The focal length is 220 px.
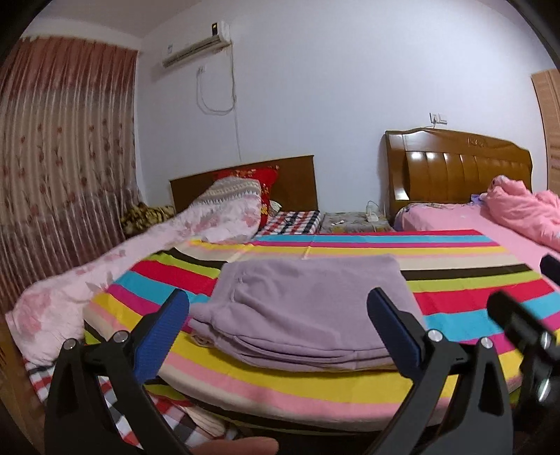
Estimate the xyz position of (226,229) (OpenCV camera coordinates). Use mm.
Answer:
(-302, -2, 1243)

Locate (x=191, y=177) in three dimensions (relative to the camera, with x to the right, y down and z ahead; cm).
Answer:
(-87.2, -51.8, 201.0)

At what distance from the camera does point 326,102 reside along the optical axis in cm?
151.2

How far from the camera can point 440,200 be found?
1304 mm

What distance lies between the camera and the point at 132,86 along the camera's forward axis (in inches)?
68.30

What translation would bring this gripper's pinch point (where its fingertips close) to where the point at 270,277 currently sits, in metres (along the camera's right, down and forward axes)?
(-0.013, 0.044, 0.218)

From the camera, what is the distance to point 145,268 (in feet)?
1.77

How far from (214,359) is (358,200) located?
1679mm

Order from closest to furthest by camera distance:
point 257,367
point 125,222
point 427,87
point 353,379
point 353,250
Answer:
point 353,379
point 257,367
point 353,250
point 427,87
point 125,222

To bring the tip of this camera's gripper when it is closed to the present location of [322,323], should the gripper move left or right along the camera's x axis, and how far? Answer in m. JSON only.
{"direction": "right", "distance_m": 0.053}

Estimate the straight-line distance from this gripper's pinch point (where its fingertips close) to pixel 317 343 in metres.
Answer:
0.12

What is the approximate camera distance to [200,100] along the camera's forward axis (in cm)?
176.7

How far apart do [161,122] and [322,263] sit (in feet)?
8.01

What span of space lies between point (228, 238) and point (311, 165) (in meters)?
0.94

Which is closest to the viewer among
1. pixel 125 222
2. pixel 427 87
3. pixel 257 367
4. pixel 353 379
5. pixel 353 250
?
pixel 353 379

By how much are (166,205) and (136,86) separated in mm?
1672

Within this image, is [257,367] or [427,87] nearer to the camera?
[257,367]

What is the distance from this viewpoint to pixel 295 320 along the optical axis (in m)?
0.25

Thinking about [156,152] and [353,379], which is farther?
[156,152]

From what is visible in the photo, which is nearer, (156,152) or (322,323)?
(322,323)

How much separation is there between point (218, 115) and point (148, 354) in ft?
6.90

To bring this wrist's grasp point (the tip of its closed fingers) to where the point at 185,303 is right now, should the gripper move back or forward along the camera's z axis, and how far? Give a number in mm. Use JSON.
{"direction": "back", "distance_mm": 26}

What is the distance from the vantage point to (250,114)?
1.71 m

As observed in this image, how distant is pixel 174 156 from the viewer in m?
2.03

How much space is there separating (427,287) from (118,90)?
116.51 inches

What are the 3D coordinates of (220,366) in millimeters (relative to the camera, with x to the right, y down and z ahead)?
(-76, 178, 234)

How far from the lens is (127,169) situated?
1.95 metres
